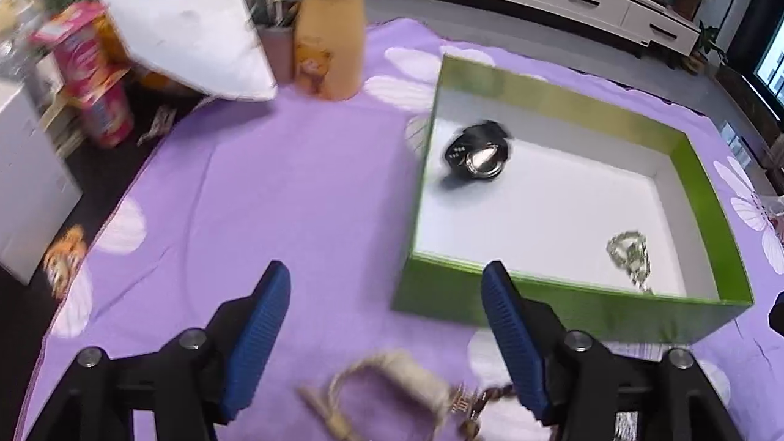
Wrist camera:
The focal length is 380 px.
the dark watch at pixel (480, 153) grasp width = 57 millimeters
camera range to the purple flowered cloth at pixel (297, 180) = 292 millimeters
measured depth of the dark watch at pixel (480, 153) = 296 millimeters
